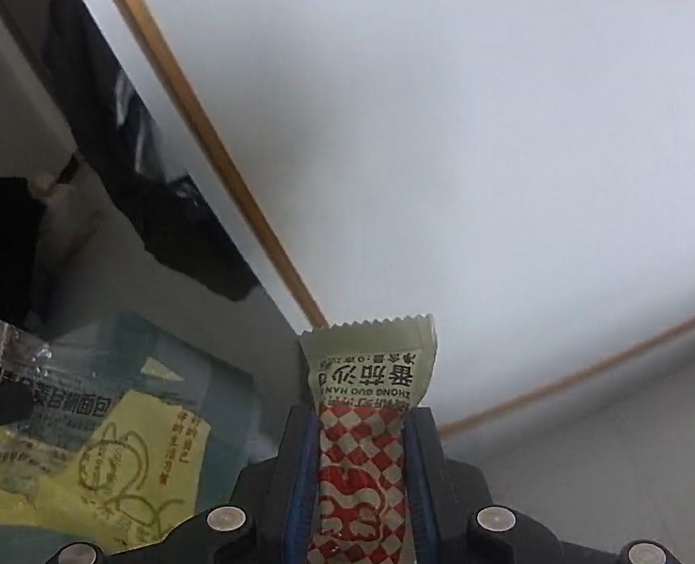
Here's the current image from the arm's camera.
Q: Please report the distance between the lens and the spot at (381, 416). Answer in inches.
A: 4.9
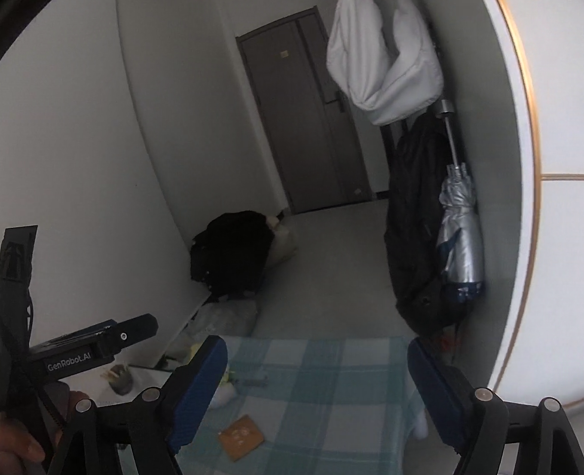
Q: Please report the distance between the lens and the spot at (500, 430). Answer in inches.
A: 1.6
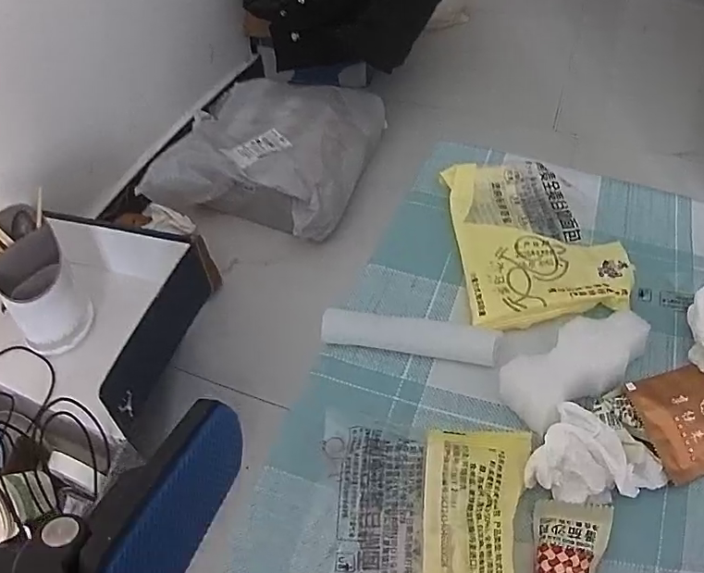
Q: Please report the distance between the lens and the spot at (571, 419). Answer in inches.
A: 9.8
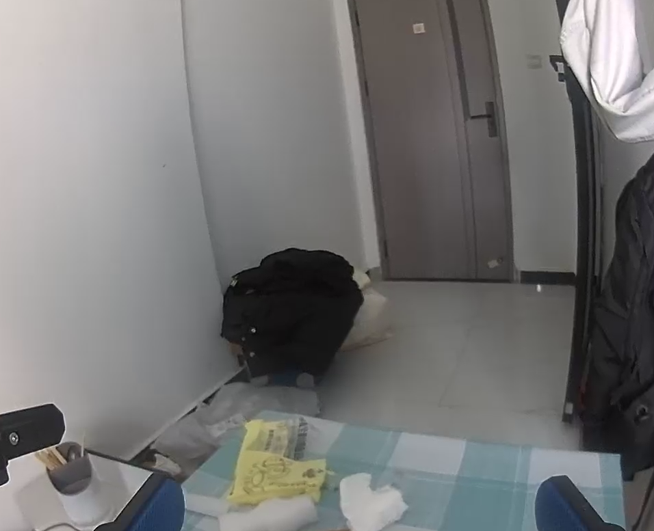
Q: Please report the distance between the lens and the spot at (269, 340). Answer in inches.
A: 47.7
